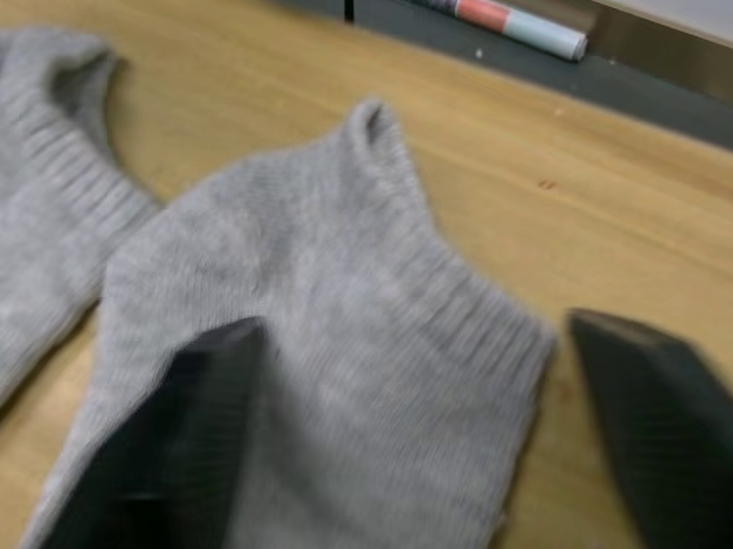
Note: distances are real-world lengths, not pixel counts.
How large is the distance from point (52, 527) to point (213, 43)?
0.115 metres

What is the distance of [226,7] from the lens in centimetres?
13.9

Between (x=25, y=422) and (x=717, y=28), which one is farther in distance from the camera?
(x=717, y=28)

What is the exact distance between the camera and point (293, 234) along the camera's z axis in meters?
0.104

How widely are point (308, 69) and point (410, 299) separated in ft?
0.220

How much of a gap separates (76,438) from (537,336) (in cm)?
8.3

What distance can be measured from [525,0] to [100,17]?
0.933m

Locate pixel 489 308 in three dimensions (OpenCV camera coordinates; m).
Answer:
(0.021, 0.006, 0.092)

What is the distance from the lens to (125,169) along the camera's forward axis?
12.0cm

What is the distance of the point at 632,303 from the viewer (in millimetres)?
96

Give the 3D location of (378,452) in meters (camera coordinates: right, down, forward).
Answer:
(0.002, 0.029, 0.086)

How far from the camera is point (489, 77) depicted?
0.122 metres

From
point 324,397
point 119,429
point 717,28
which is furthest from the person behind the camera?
point 717,28

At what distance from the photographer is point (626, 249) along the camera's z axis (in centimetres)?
10.1

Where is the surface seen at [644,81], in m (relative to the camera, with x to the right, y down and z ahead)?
(0.471, -0.328, 0.889)

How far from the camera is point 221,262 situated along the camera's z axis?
0.101 m

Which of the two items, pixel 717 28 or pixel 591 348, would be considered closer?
pixel 591 348

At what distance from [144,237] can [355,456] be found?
5.9 cm

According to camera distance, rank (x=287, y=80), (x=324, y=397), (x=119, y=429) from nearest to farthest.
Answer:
(x=119, y=429)
(x=324, y=397)
(x=287, y=80)

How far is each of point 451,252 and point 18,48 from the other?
115mm

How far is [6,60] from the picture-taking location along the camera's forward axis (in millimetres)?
128

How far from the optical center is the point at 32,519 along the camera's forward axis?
0.094m

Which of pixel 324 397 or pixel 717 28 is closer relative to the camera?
pixel 324 397
